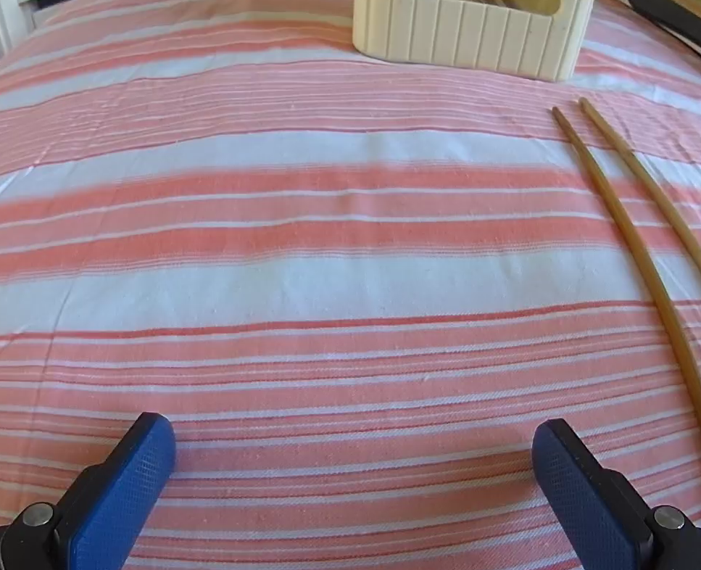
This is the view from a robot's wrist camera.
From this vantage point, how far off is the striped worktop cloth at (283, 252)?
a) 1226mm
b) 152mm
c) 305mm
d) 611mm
b)
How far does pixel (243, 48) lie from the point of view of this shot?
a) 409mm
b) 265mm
b)
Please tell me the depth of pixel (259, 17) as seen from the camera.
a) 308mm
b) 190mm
a)
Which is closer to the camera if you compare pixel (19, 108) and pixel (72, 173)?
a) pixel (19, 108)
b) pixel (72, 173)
b)
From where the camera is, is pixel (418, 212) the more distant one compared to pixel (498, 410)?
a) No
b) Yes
b)
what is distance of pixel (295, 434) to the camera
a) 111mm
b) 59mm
a)
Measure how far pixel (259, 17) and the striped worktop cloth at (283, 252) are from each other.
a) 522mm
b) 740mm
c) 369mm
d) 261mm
d)
